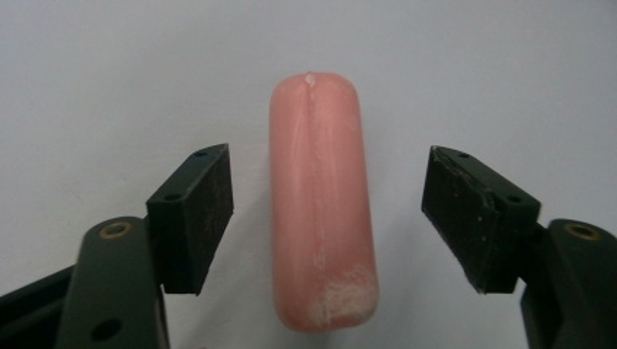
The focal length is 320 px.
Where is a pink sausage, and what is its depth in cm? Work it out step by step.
Position in the image: (323, 202)
Edges: (312, 72), (328, 329)
Size in pixels = sqrt((328 - 312)^2 + (329 - 72)^2) = 257 px
Actual size ≈ 7.7 cm
Depth = focal length * actual size / size in pixels = 320 * 7.7 / 257 = 9.6 cm
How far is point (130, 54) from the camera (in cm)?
15.5
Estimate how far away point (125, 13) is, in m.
0.16
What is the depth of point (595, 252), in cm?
6.3
